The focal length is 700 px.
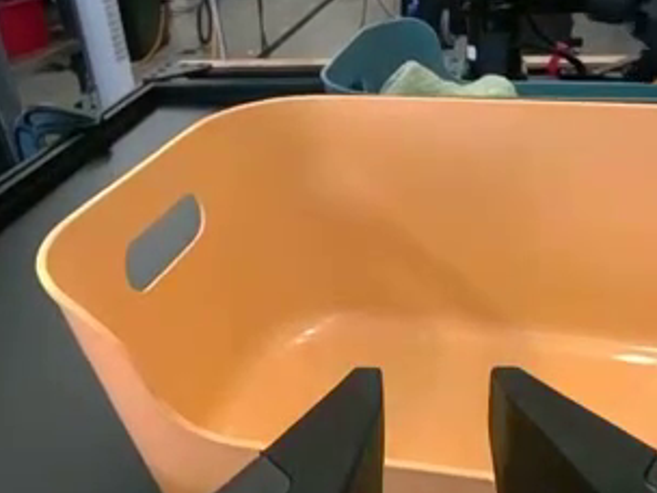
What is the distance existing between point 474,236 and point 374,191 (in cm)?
5.2

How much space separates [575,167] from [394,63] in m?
0.21

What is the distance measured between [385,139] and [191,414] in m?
0.15

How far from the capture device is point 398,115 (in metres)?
0.32

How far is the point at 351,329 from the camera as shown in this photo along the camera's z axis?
36.6cm

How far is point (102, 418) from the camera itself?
0.33m

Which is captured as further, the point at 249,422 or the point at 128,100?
the point at 128,100

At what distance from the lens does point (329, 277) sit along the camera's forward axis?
36.1 cm

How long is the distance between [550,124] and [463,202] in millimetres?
53

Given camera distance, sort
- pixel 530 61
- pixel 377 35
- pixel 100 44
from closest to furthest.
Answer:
pixel 377 35
pixel 530 61
pixel 100 44

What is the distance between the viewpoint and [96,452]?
313 millimetres

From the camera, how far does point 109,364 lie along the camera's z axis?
197 millimetres

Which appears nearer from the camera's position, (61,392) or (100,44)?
(61,392)

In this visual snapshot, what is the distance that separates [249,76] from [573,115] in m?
0.57

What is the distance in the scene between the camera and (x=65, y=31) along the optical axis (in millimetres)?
3165

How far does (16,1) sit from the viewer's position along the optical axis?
299.0cm

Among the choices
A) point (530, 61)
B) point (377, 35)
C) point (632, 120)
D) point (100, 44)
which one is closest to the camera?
point (632, 120)

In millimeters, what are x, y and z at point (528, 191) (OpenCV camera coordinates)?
(91, -25, 314)

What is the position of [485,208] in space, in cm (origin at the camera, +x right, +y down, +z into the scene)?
(7.4, -1.8, 32.4)

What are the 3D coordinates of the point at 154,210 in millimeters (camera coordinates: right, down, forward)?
(-65, -13, 268)

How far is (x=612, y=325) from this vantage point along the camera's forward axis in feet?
1.09

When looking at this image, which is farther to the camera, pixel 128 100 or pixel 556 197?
pixel 128 100

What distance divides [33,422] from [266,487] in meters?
0.30
